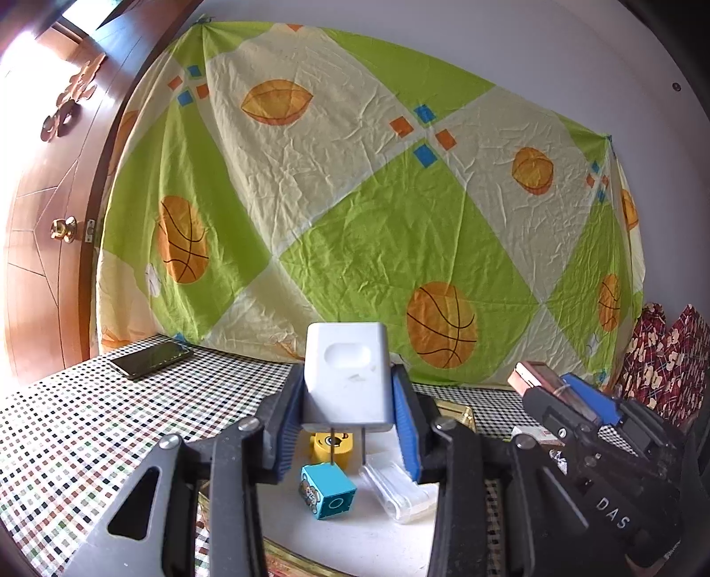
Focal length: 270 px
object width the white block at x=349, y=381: 0.035 m
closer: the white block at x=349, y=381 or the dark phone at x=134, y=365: the white block
